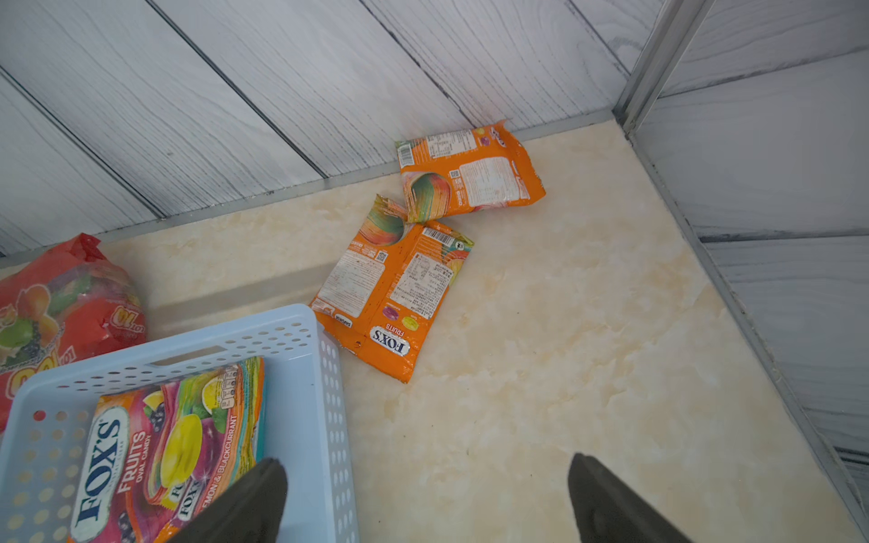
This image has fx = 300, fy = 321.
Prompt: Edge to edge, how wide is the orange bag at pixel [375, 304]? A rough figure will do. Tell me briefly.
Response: Around 5 inches, I'd say.

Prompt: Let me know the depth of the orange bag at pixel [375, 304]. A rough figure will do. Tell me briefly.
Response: 13 inches from the camera.

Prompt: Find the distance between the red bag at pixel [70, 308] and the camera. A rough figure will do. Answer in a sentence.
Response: I'd estimate 12 inches.

